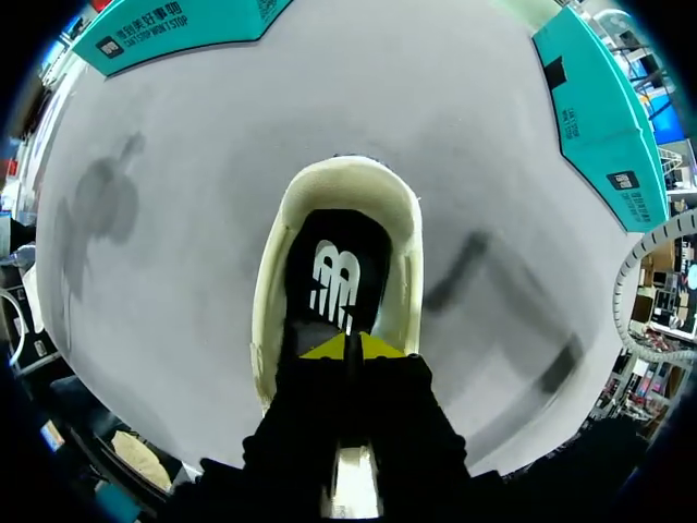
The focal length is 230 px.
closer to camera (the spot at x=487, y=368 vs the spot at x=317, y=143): spot at x=317, y=143
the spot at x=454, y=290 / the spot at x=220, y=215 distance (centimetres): 21.2
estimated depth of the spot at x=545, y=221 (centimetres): 19.6
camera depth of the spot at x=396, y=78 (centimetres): 17.5
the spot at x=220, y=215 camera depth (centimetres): 16.9
